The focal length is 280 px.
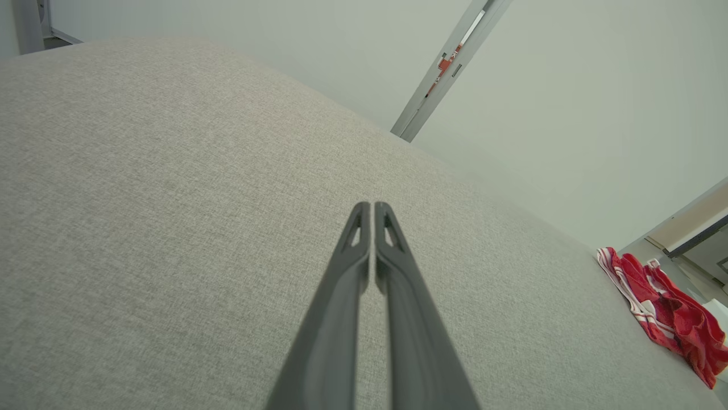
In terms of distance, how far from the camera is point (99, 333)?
136 mm

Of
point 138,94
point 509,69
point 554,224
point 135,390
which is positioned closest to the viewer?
point 135,390

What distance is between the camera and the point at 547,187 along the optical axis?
89.9 centimetres

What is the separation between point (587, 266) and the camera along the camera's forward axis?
0.488 meters

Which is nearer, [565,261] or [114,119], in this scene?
[114,119]

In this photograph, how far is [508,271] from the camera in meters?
0.333

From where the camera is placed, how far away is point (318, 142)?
33.5cm

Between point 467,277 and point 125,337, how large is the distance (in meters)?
0.279

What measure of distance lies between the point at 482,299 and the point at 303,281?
18.4cm

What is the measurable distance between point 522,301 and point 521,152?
0.661 metres

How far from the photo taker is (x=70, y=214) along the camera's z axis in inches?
6.31

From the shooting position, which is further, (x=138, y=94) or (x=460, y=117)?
(x=460, y=117)

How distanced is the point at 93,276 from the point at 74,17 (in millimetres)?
994

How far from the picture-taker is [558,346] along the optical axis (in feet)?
0.933

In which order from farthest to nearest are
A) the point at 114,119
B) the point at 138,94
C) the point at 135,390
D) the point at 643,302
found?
the point at 643,302 → the point at 138,94 → the point at 114,119 → the point at 135,390

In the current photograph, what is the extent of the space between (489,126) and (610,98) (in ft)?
1.050

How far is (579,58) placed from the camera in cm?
67.8

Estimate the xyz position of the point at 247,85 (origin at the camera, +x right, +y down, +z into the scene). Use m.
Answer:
(-0.153, -0.144, 0.362)

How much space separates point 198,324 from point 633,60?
1.020 metres

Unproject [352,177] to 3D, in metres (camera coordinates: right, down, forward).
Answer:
(-0.013, -0.020, 0.316)

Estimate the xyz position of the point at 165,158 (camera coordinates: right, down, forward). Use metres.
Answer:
(-0.159, -0.030, 0.218)

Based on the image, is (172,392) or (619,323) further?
(619,323)

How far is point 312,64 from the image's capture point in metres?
0.739
